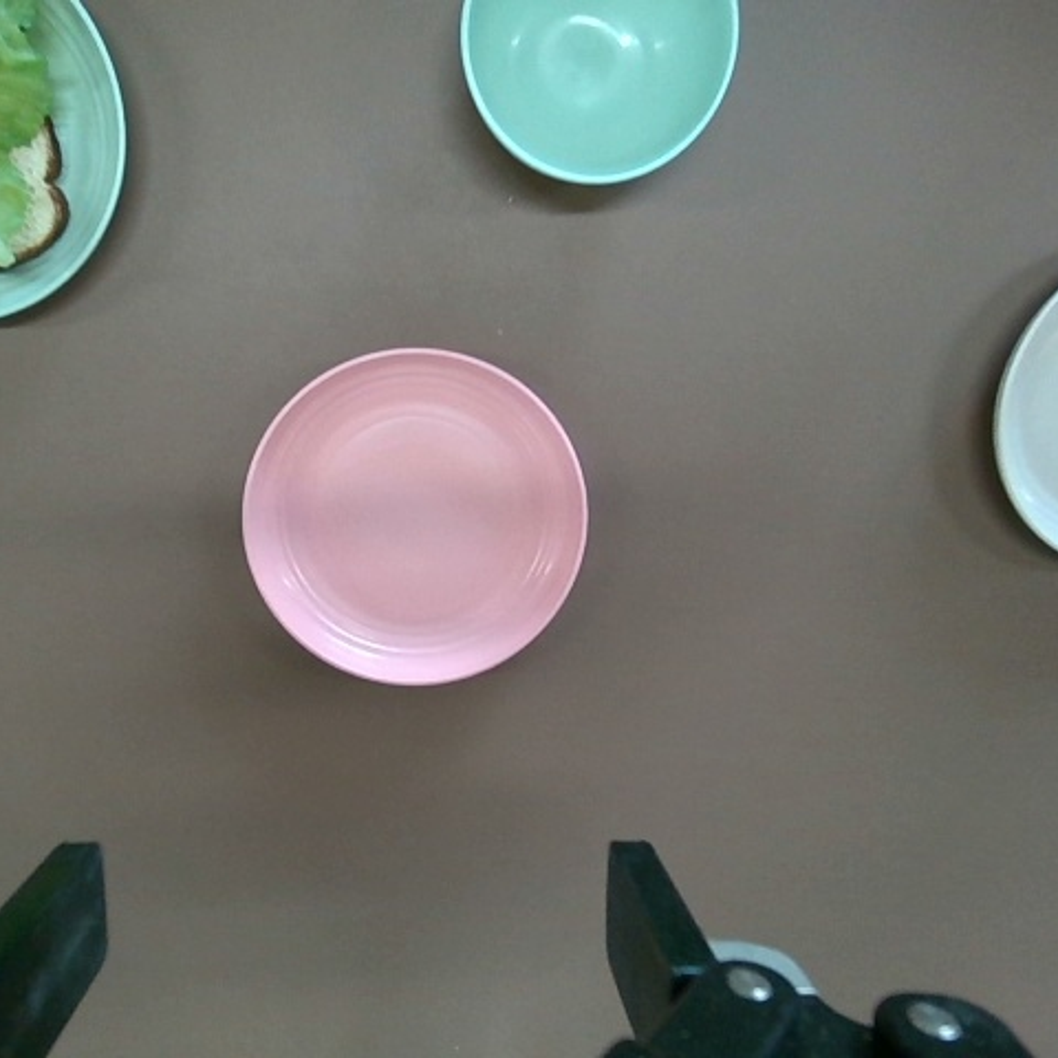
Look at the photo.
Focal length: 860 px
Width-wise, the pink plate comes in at 19.7 centimetres.
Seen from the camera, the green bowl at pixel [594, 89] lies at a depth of 44.9 centimetres.
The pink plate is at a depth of 51.1 centimetres.
